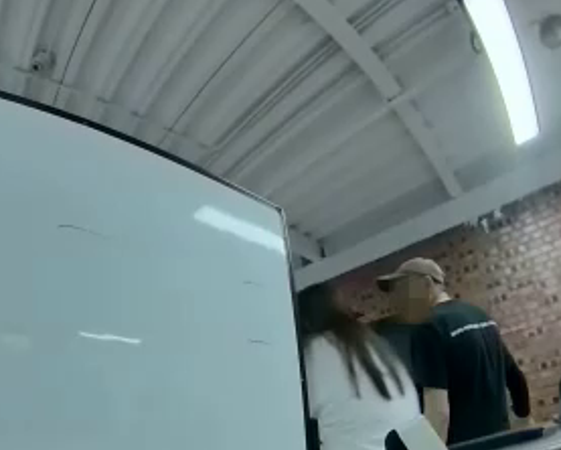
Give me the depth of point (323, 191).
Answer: 2.686m.
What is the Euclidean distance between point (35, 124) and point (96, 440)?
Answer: 0.531m.
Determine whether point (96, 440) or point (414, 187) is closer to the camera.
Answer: Point (96, 440).
